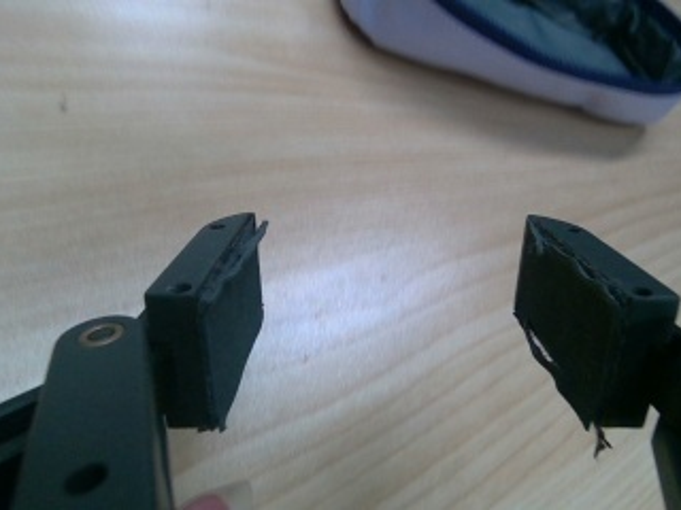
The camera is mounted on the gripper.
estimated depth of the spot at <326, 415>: 12 cm
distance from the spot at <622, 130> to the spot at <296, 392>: 26 cm
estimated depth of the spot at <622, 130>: 27 cm
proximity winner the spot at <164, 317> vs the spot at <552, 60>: the spot at <164, 317>
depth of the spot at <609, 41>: 31 cm
